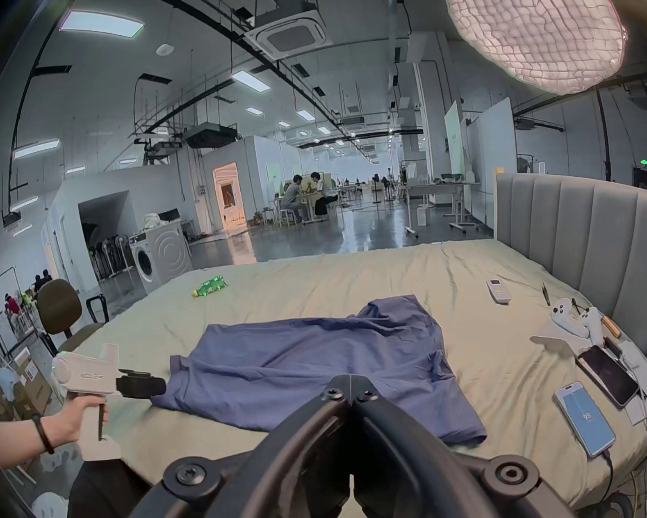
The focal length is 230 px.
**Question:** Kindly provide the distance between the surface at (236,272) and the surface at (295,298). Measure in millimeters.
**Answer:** 577 mm

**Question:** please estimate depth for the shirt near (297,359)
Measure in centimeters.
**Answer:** 48.0 cm

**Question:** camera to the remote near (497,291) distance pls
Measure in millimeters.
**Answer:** 549 mm

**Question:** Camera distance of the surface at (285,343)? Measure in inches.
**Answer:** 21.2 in

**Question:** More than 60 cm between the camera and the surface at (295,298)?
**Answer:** yes

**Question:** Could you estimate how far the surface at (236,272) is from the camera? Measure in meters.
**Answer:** 1.212 m

